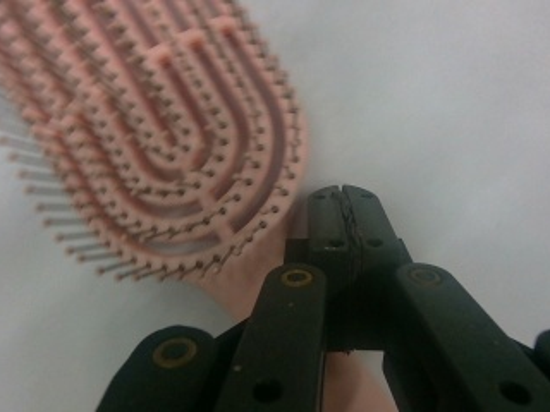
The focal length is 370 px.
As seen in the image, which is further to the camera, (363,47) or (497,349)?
(363,47)

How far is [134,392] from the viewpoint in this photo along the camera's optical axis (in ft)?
0.168

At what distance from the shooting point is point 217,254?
0.310 feet

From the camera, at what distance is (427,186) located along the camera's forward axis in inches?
4.42

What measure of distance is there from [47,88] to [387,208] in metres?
0.097

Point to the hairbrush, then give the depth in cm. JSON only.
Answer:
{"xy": [153, 146], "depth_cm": 9.4}

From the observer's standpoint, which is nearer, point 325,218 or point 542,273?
point 325,218

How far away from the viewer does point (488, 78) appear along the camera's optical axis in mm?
111

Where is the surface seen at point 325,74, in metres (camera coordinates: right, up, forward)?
(0.016, 0.041, 0.115)

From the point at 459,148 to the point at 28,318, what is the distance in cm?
14.4

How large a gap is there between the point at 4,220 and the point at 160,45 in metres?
0.077

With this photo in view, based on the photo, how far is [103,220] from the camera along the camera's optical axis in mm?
96

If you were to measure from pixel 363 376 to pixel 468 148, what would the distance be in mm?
75

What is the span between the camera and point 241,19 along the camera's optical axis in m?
0.107

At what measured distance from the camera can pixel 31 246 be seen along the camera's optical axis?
121 mm

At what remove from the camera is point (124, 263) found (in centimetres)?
11.4

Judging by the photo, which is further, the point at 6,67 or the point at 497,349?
the point at 6,67

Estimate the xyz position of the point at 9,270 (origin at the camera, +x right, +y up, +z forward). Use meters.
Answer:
(-0.082, -0.020, 0.122)
